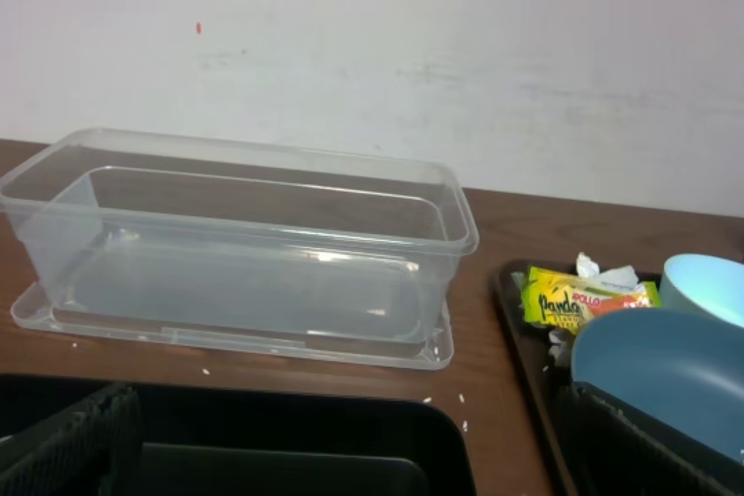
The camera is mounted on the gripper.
My fingers vs the black tray at (x=236, y=441): how far apart, left to right? Give it in centimeters. Format: JSON Count left as positive.
Answer:
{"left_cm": 6.3}
Tell me the distance from the viewpoint to the black tray at (x=236, y=441). Give it in centimeters. Format: JSON
Answer:
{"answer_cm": 25.6}
As seen by the hand camera, should the hand move up or down to line up on the black tray at (x=236, y=441)? Format: JSON
Answer:
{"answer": "down"}
